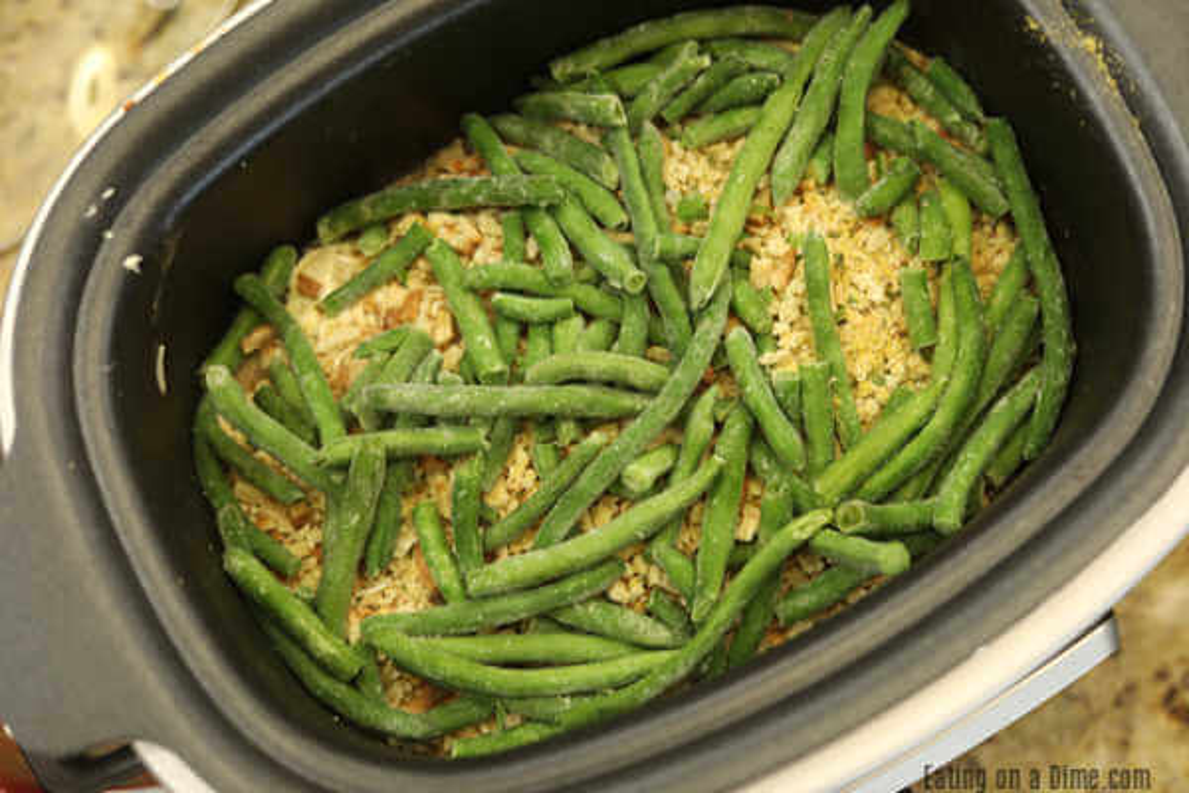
Along whichever side is longest, how long is the green bean at <1043, 286> in cm? No need to be exact.
9 centimeters
What's the camera's distance to the green bean at <1043, 286> in cm? No need to be exact.
41 centimeters
